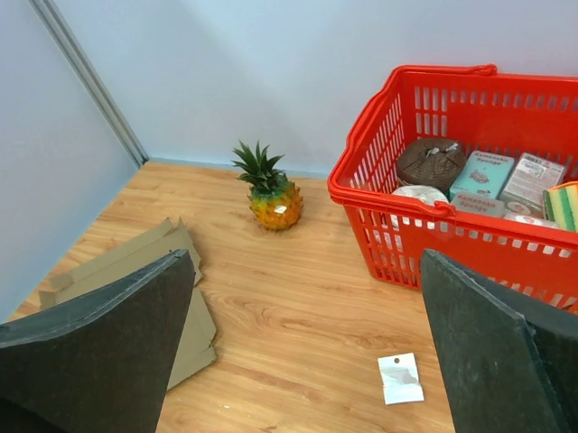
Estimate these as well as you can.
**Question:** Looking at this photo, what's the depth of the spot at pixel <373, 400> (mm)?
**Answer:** 529 mm.

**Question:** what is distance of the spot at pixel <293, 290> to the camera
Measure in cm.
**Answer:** 68.0 cm.

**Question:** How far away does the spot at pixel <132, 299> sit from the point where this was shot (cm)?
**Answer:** 10.1 cm.

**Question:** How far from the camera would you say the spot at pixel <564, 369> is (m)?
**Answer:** 0.063 m.

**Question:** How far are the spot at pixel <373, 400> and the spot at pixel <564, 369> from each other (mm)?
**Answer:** 524 mm.

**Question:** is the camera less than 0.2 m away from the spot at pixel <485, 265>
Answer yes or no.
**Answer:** No.

